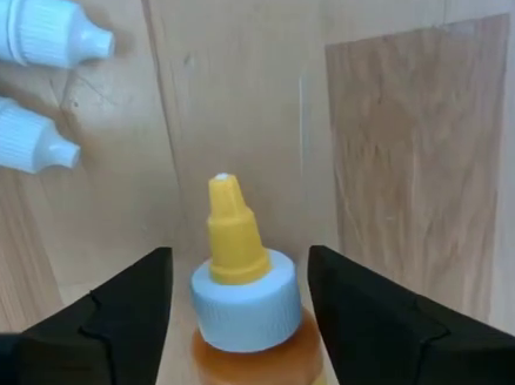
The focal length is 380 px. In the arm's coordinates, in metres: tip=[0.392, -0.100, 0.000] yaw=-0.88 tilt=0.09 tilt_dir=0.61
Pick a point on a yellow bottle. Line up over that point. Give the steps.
Yellow bottle: pixel (240, 325)
Where the gripper would land: (243, 265)
Offset right in the image ≈ -0.002 m
Offset up in the image ≈ -0.006 m
Image right, in the arm's axes = (cos(yaw), sin(yaw)) = (cos(-0.88), sin(-0.88)) = (0.637, -0.771)
Image up, in the arm's axes = (-sin(yaw), cos(yaw)) = (0.771, 0.637)
Move = offset right × image right + offset up × image up = -0.002 × (0.637, -0.771) + (-0.006) × (0.771, 0.637) = (-0.006, -0.002) m
New position = tip + move = (0.392, -0.100) + (-0.006, -0.002) = (0.386, -0.102) m
Length of the move = √((-0.006)² + (-0.002)²) = 0.006 m
Lined up before moving (within 0.02 m)? 0.006 < 0.02, so yes
